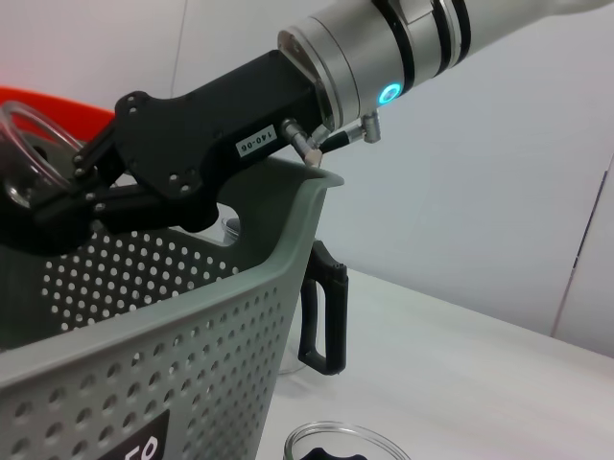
What's the distance from my viewpoint to the surface at (168, 345)? Roughly is fine.
Around 19 cm
Estimate the distance between the camera and the surface at (509, 109). Roughly is fine.
Around 81 cm
Is the surface at (559, 262) located more distant from the camera compared to the surface at (68, 197)?
Yes
Check whether the surface at (260, 22) lies at a greater depth than the surface at (258, 248).
Yes
Compute the depth of the surface at (551, 57) in camera coordinates. Roughly is fine.
Around 78 cm
Determine the distance from the surface at (260, 22) to the surface at (509, 109). Roughly is fine.
Around 36 cm
How much is the distance from the surface at (559, 262) to the surface at (168, 345)? Roughly is fine.
Around 74 cm
Measure how far the surface at (551, 57) and the surface at (258, 248) are from each other. Roughly is fine.
Around 61 cm
